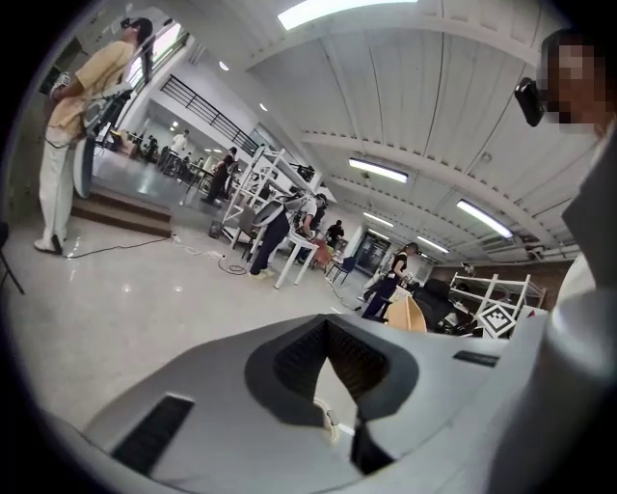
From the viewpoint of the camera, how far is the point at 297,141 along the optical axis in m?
2.91

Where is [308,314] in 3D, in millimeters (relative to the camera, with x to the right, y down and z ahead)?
(-106, 887, 1683)

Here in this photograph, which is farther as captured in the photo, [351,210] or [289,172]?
[351,210]

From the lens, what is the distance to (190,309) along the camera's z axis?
828mm

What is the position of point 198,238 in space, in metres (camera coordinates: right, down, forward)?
(-1.848, -0.055, 1.877)

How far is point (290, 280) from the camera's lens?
94.63 inches

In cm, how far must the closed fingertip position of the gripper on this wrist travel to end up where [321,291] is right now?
263.4

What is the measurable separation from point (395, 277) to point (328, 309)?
120.4cm

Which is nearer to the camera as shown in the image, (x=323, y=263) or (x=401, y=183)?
(x=401, y=183)

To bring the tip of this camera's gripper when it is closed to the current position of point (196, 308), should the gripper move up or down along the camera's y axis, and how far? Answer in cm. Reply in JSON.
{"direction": "down", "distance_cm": 45.4}

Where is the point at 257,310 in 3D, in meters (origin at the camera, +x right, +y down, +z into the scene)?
(-0.582, 0.662, 1.281)

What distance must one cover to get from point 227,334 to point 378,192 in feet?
14.43

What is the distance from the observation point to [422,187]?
8.548ft

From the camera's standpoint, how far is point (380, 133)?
192.2cm

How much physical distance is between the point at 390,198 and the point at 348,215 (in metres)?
1.62

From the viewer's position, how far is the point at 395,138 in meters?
1.84

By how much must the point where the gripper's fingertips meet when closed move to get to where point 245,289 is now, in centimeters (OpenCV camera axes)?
(-81.4, 47.8, 136.9)

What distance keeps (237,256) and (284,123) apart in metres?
2.77

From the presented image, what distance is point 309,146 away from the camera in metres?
3.19

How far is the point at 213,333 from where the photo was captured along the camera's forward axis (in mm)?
779

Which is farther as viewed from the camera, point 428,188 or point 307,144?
point 307,144

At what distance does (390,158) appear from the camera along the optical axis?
2.12 m

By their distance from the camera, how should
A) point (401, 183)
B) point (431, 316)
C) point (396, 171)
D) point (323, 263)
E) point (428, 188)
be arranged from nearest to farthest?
point (431, 316)
point (396, 171)
point (428, 188)
point (401, 183)
point (323, 263)

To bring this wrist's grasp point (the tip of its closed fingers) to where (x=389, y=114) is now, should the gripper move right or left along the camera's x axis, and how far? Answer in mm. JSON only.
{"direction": "right", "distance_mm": 980}

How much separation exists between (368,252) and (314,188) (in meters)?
2.85

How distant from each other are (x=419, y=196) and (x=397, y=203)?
2.505ft

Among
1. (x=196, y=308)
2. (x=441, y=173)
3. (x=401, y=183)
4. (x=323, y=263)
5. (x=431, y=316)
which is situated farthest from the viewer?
(x=323, y=263)
